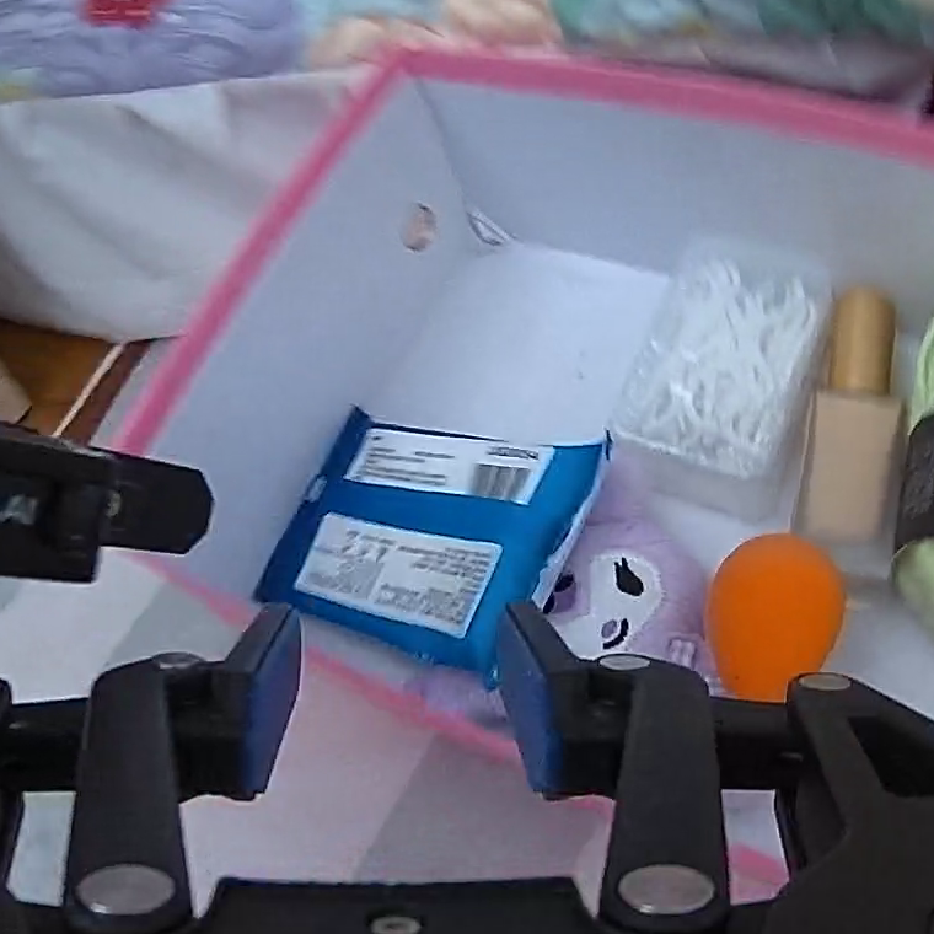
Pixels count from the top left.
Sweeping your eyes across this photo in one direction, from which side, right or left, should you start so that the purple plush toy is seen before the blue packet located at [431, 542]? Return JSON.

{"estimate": "right"}

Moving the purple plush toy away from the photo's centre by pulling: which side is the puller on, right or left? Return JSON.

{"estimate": "right"}

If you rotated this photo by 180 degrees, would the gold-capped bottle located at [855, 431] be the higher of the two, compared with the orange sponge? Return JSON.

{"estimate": "no"}

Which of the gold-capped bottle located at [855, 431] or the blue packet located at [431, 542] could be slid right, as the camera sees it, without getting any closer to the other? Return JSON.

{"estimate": "the gold-capped bottle"}

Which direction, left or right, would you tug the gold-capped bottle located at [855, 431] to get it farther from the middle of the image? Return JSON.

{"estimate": "right"}

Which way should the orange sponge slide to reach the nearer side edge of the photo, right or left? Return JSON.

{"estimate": "right"}

